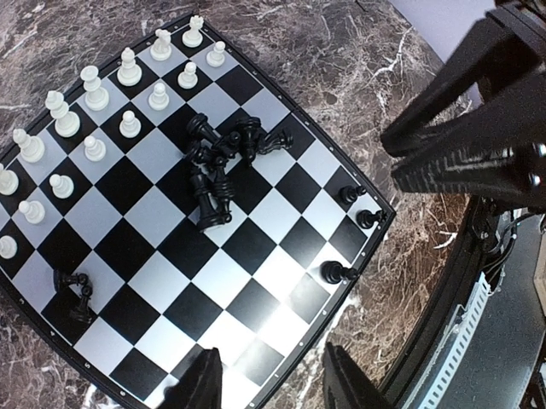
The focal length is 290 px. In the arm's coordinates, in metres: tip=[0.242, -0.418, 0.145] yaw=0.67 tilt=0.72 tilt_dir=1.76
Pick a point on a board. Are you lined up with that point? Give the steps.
Board: pixel (237, 287)
Spot straight below the gripper: (212, 313)
Error right in the picture ≈ 0.018 m
Error up in the picture ≈ 0.019 m
Picture right, in the arm's axes = (cos(yaw), sin(yaw)) = (cos(0.67), sin(0.67)) = (0.784, 0.621)
Picture up, in the arm's axes = (-sin(yaw), cos(yaw)) = (-0.621, 0.784)
Move = error right × picture right + error up × picture up = 0.018 × (0.784, 0.621) + 0.019 × (-0.621, 0.784) = (0.002, 0.026) m
New position = tip + move = (0.242, -0.418) + (0.002, 0.026) = (0.244, -0.392) m
Distance to move = √(0.002² + 0.026²) = 0.026 m
Lined up (within 0.02 m)? 0.026 ≥ 0.02, so no
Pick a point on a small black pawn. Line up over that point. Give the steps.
Small black pawn: pixel (333, 272)
Spot straight below the gripper: (212, 313)
Error right in the picture ≈ 0.094 m
Error up in the picture ≈ 0.027 m
Picture right, in the arm's axes = (cos(yaw), sin(yaw)) = (cos(0.67), sin(0.67)) = (0.784, 0.621)
Picture up, in the arm's axes = (-sin(yaw), cos(yaw)) = (-0.621, 0.784)
Move = error right × picture right + error up × picture up = 0.094 × (0.784, 0.621) + 0.027 × (-0.621, 0.784) = (0.057, 0.080) m
New position = tip + move = (0.242, -0.418) + (0.057, 0.080) = (0.299, -0.338) m
Distance to move = √(0.057² + 0.080²) = 0.098 m
Lined up before the move (within 0.02 m)? 0.098 ≥ 0.02, so no
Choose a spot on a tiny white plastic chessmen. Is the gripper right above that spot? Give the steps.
Tiny white plastic chessmen: pixel (32, 148)
Spot straight below the gripper: (212, 313)
Error right in the picture ≈ -0.136 m
Error up in the picture ≈ 0.108 m
Picture right, in the arm's axes = (cos(yaw), sin(yaw)) = (cos(0.67), sin(0.67)) = (0.784, 0.621)
Picture up, in the arm's axes = (-sin(yaw), cos(yaw)) = (-0.621, 0.784)
Move = error right × picture right + error up × picture up = -0.136 × (0.784, 0.621) + 0.108 × (-0.621, 0.784) = (-0.174, 0.000) m
New position = tip + move = (0.242, -0.418) + (-0.174, 0.000) = (0.068, -0.418) m
Distance to move = √((-0.174)² + 0.000²) = 0.174 m
Lined up (within 0.02 m)? 0.174 ≥ 0.02, so no
